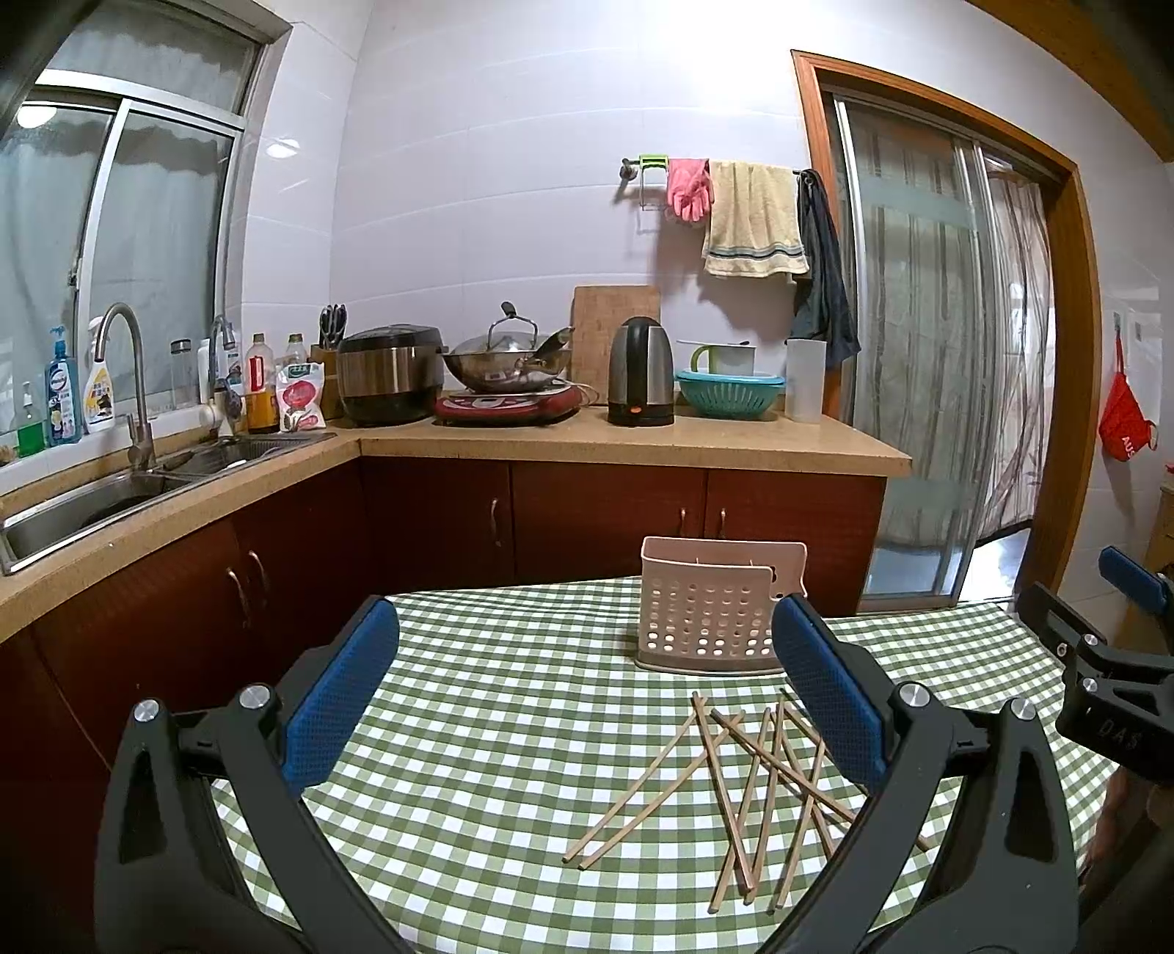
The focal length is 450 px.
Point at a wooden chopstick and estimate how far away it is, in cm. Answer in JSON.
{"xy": [739, 717], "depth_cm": 39.6}
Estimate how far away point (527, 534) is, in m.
0.89
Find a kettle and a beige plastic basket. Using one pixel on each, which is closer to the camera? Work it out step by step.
Kettle: at (642, 352), depth ≈ 89.5 cm
Beige plastic basket: at (706, 594), depth ≈ 44.7 cm
Comparison: 44.7 < 89.5
Closer to the camera: beige plastic basket
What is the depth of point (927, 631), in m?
0.49
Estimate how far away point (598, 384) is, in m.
1.29
